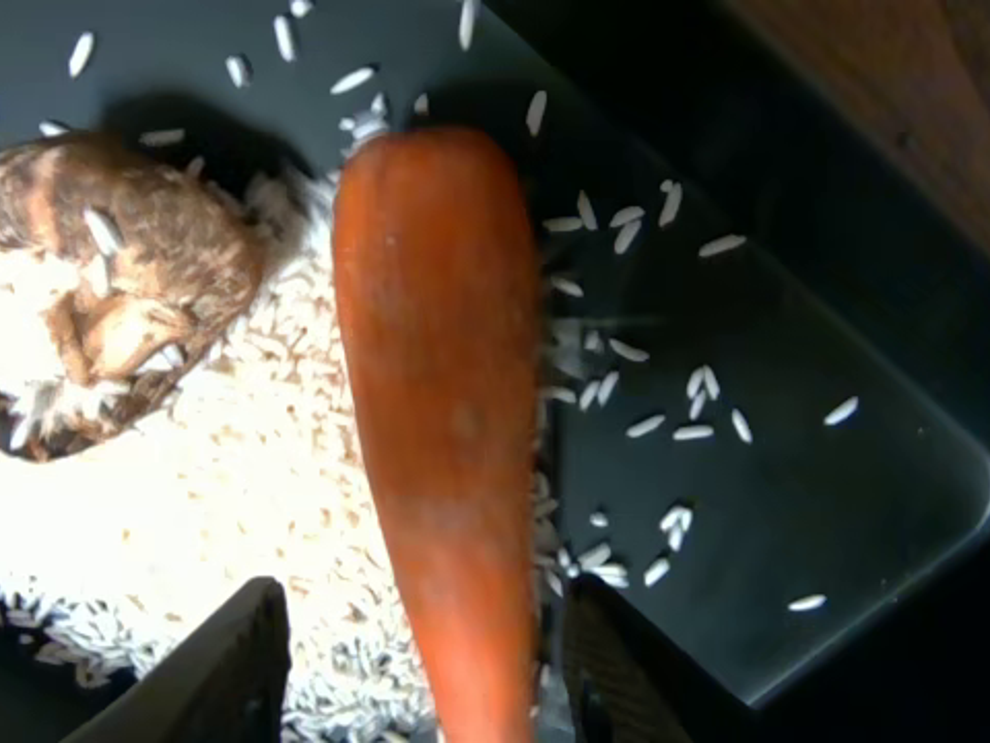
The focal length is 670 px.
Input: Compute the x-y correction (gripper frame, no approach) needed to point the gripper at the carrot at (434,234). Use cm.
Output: right: 0.2 and up: 5.0
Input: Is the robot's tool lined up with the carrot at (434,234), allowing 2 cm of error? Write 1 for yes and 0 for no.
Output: 0
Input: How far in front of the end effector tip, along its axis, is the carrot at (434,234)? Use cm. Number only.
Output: 1.5
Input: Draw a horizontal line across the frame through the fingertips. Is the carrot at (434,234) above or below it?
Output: above
